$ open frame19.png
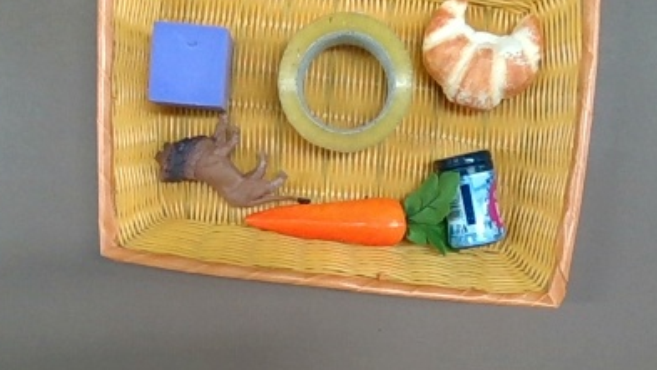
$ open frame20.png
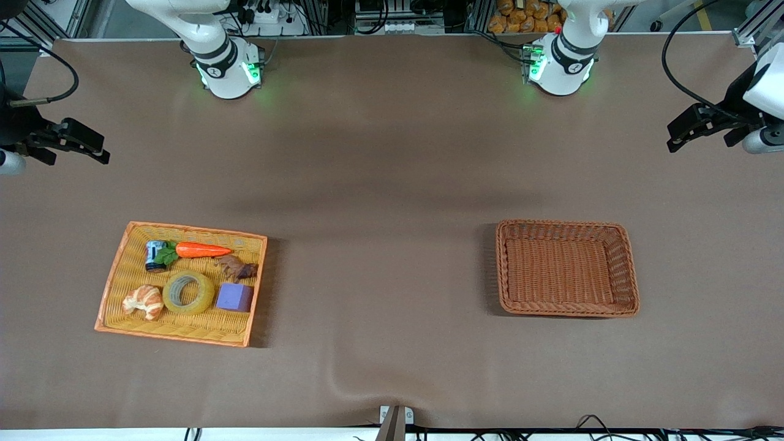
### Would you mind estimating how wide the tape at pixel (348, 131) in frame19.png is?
approx. 11.6 centimeters

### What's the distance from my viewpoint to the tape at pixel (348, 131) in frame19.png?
approx. 56.5 centimeters

